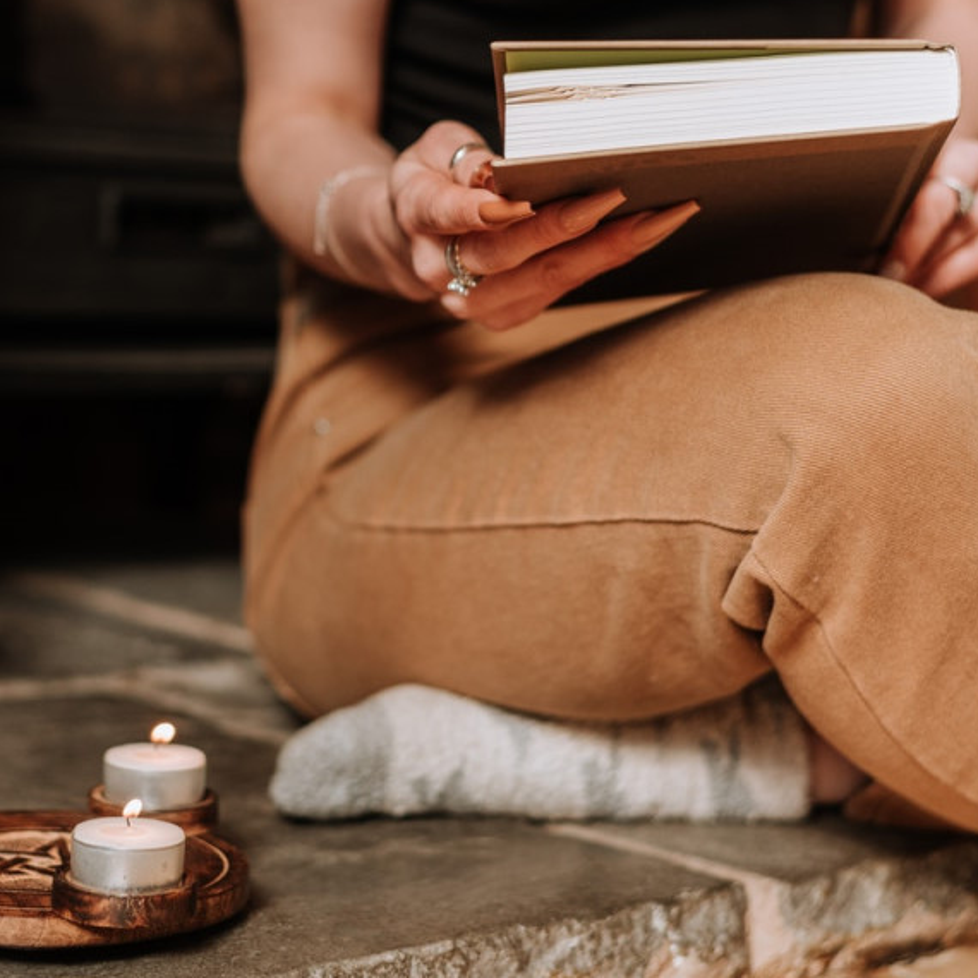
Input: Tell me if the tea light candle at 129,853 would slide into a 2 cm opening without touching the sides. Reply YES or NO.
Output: NO.
